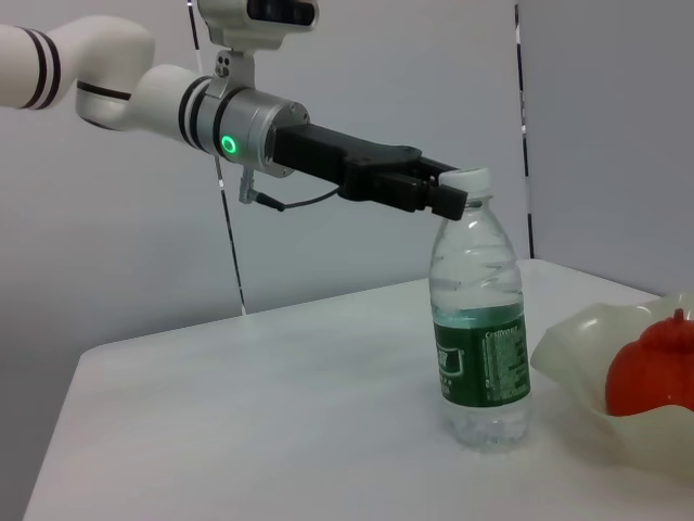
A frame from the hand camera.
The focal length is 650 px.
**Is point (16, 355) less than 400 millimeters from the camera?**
No.

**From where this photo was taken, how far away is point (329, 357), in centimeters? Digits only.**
64.0

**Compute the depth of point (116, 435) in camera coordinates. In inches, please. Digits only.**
20.9

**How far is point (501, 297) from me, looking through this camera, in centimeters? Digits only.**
41.5

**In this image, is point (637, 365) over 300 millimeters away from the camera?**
Yes.

